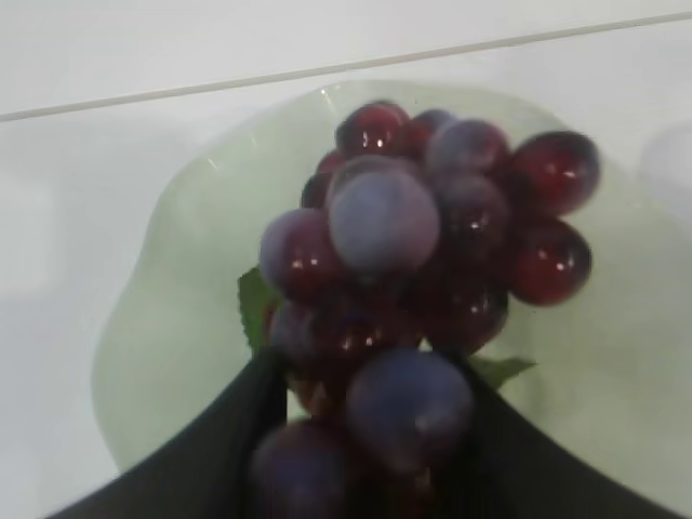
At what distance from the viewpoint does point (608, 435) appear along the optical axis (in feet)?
0.706

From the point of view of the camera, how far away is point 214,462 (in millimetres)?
74

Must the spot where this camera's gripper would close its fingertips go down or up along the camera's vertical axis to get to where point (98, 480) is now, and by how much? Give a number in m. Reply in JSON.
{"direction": "down", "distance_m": 0.066}

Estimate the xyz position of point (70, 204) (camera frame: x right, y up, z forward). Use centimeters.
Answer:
(-13.2, 1.8, 25.7)

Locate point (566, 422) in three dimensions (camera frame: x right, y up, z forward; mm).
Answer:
(91, -75, 223)

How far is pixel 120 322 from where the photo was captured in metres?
0.237

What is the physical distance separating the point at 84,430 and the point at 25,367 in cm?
4.0

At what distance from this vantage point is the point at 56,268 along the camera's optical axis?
24.7 centimetres

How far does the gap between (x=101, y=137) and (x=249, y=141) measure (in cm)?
8.5

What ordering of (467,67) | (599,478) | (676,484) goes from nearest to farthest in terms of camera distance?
(599,478), (676,484), (467,67)

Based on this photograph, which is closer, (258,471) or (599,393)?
(258,471)

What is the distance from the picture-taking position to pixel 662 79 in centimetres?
28.4

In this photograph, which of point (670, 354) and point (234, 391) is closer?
point (234, 391)

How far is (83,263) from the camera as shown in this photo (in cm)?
24.8

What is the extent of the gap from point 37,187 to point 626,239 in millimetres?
276

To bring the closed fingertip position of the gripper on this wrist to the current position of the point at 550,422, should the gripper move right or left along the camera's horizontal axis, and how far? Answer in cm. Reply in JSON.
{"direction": "right", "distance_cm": 8.3}

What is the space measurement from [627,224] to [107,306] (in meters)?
0.237

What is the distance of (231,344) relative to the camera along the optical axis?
0.726 ft

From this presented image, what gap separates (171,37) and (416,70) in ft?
0.434

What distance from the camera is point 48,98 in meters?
0.274

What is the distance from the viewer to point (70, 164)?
26.3cm

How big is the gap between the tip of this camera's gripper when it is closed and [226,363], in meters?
0.114

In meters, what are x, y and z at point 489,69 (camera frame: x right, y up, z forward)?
(0.076, 0.092, 0.285)

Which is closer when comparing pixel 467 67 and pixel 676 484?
pixel 676 484

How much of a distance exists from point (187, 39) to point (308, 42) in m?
0.065

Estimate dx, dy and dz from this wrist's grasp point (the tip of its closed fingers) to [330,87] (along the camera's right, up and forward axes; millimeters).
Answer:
(-9, 99, 110)

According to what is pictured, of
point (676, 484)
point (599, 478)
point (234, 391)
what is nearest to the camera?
point (599, 478)
